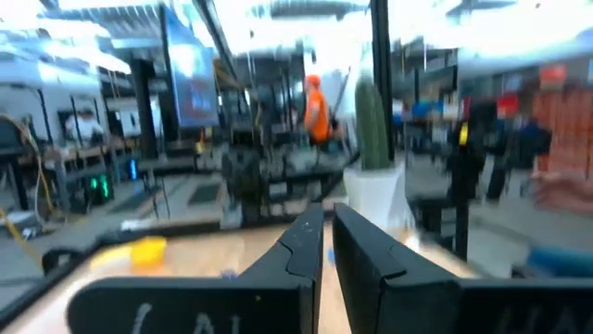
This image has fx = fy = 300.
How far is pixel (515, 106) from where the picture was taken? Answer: 3.523 metres
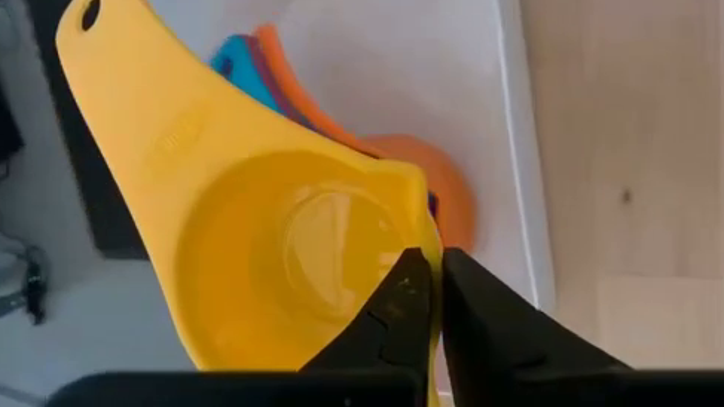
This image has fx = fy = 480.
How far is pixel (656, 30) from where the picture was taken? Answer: 0.169 metres
